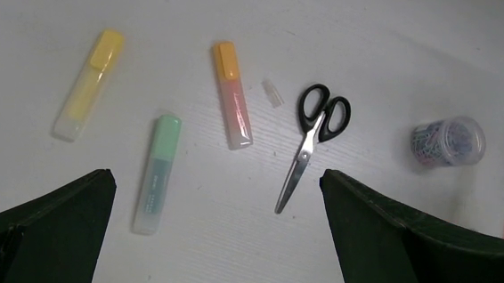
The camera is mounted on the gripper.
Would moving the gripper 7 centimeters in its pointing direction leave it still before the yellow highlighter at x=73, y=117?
yep
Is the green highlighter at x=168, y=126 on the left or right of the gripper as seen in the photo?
Hmm, left.
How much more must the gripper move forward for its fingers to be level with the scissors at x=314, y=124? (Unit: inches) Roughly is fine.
It's 7 inches.
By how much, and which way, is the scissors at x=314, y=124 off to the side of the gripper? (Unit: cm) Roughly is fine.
Probably 10 centimeters right.
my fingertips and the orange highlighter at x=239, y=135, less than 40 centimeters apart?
yep
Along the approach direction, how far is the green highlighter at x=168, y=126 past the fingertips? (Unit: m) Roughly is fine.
Approximately 0.15 meters.
